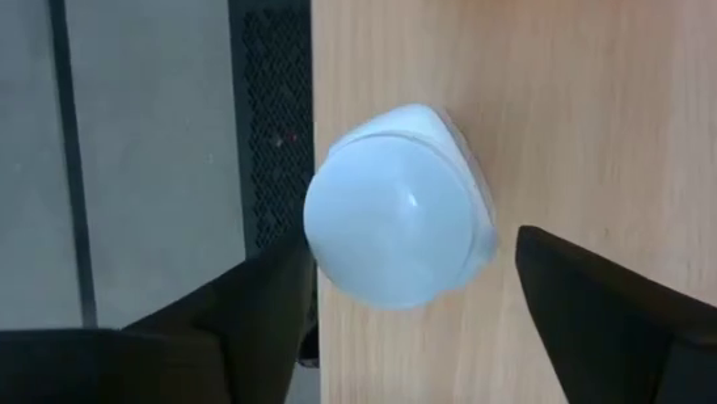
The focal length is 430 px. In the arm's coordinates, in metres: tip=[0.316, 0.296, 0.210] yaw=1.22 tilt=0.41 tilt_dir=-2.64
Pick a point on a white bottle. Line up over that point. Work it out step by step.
White bottle: pixel (397, 218)
Spot straight below the gripper: (414, 247)
Error right in the picture ≈ 0.001 m
Error up in the picture ≈ 0.011 m
Picture right, in the arm's axes = (cos(yaw), sin(yaw)) = (cos(1.22), sin(1.22)) = (0.344, 0.939)
Picture up, in the arm's axes = (-sin(yaw), cos(yaw)) = (-0.939, 0.344)
Move = error right × picture right + error up × picture up = 0.001 × (0.344, 0.939) + 0.011 × (-0.939, 0.344) = (-0.010, 0.005) m
Target = tip + move = (0.316, 0.296) + (-0.010, 0.005) = (0.306, 0.301) m
Length of the move = √((-0.010)² + 0.005²) = 0.011 m
Already lined up (within 0.02 m)? 0.011 < 0.02, so yes
